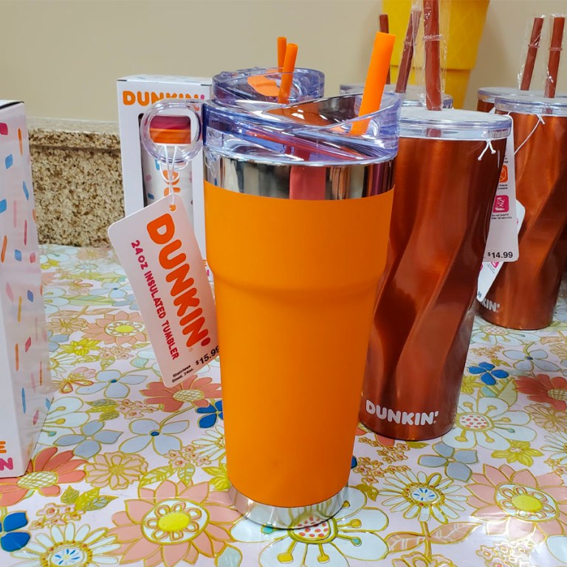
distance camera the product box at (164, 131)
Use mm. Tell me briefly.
660 mm from the camera.

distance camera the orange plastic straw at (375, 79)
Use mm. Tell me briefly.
407 mm from the camera.

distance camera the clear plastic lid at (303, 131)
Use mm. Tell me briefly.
390 mm from the camera.

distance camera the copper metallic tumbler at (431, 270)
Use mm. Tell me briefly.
500 mm from the camera.

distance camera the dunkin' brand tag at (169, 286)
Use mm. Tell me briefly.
453 mm from the camera.

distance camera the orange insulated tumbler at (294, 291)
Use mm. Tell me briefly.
403 mm from the camera.

